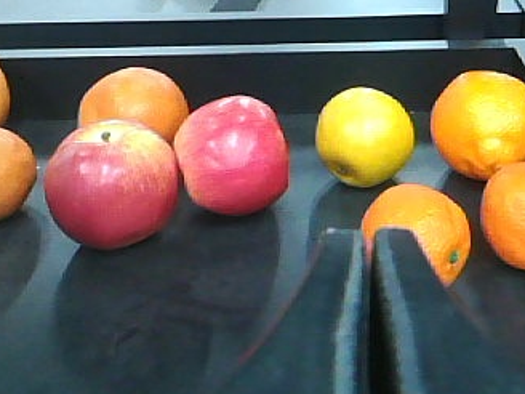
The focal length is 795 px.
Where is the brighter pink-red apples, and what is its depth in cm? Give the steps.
Pixel: (111, 183)
Edges: (111, 120), (111, 248)
Apparent span = 248 - 120 = 128 px
Actual span ≈ 9.5 cm
Distance = focal length · actual span / apparent span = 795 · 9.5 / 128 = 59.0 cm
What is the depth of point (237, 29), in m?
0.891
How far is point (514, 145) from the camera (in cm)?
64.3
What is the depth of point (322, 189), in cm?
67.7
